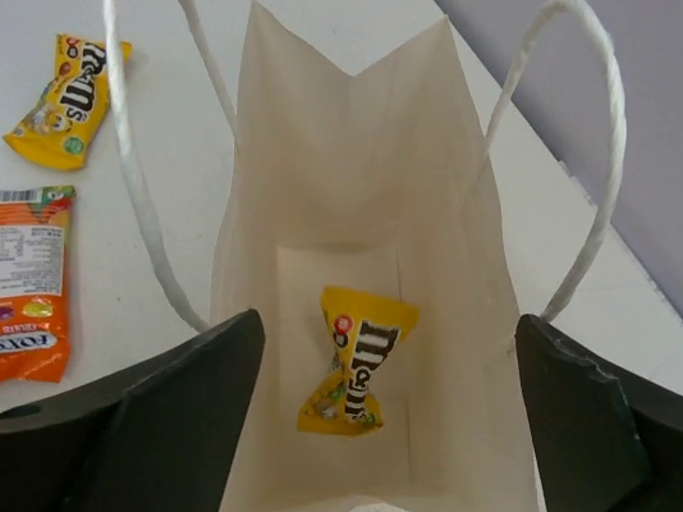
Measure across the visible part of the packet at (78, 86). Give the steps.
True size ~ 12.5 cm
Edge pixels: (37, 163), (102, 44)
Size in pixels = sqrt((102 - 37)**2 + (163 - 44)**2) = 136 px
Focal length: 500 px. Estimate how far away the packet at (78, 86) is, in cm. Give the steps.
Depth = focal length * true size / size in pixels = 500 * 12.5 / 136 = 46.0 cm
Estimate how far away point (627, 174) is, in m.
0.485
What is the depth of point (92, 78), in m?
0.451
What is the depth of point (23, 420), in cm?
7.1
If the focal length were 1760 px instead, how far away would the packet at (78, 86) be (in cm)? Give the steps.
Depth = focal length * true size / size in pixels = 1760 * 12.5 / 136 = 161.8 cm
